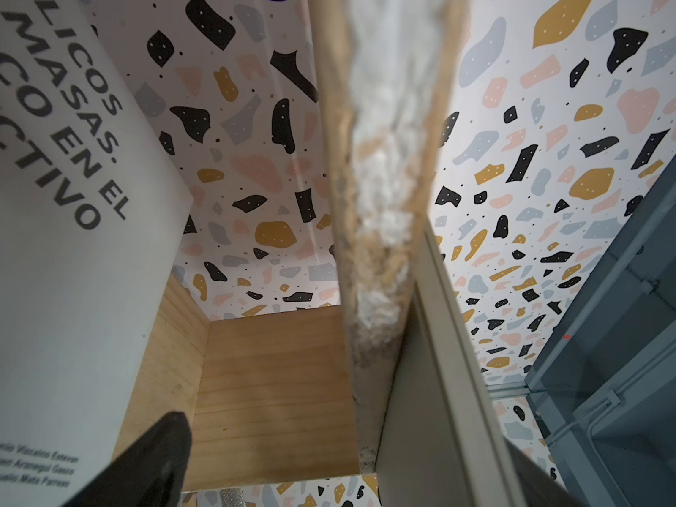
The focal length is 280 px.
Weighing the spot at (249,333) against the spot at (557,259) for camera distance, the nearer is the spot at (249,333).
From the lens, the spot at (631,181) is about 44.1 centimeters away.
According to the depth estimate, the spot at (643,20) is 31.8 centimeters from the camera.
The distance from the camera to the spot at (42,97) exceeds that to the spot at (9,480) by 4.0 centimeters.
